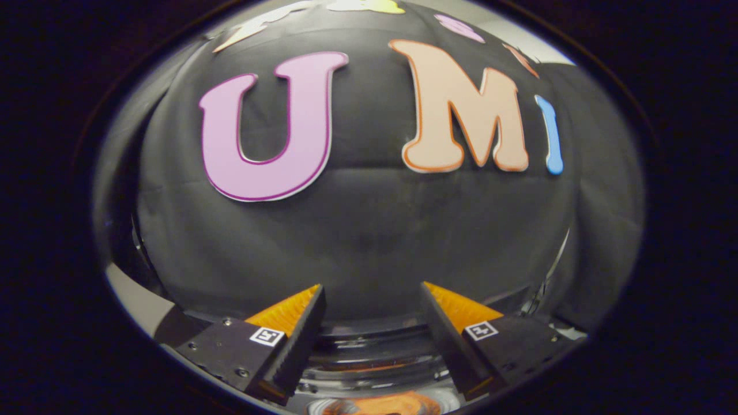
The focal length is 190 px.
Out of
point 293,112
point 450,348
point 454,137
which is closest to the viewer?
point 450,348

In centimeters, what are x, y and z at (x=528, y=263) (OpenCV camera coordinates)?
(46.4, 16.6, 40.4)

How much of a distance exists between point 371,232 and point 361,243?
0.092 feet

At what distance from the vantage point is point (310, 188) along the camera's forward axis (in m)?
0.277

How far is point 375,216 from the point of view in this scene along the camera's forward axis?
11.97 inches

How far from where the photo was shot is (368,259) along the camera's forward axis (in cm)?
32.7

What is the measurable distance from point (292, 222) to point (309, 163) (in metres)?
0.111

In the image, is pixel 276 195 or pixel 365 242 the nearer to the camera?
pixel 276 195

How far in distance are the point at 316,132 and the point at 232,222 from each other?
0.234 m

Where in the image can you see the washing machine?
(375, 360)

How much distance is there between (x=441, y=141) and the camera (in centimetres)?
26.3

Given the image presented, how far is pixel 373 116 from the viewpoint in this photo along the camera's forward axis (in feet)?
0.820

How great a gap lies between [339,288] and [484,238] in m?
0.319

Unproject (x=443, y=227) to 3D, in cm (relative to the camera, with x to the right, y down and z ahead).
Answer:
(12.7, 2.5, 32.6)

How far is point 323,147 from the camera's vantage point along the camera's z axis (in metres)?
0.257

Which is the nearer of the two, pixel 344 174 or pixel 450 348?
pixel 450 348

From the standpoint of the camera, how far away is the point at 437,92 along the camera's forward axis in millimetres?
230

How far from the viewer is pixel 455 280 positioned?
0.373 m
